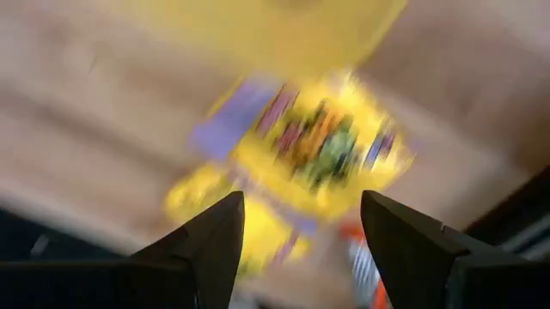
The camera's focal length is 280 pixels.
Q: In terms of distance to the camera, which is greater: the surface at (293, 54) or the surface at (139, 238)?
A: the surface at (139, 238)
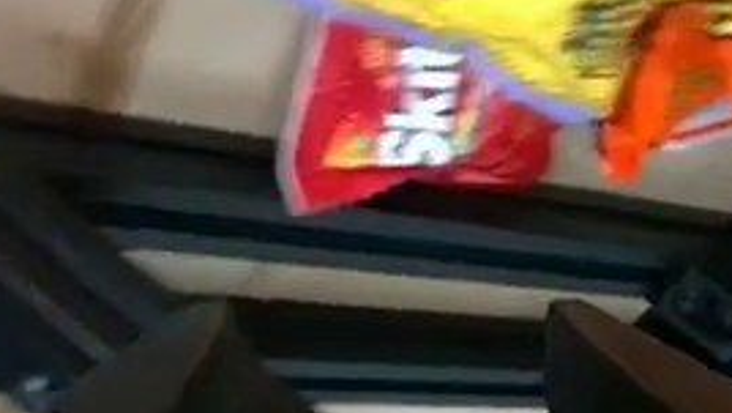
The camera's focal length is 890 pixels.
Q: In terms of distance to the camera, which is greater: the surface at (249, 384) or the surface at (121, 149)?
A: the surface at (121, 149)
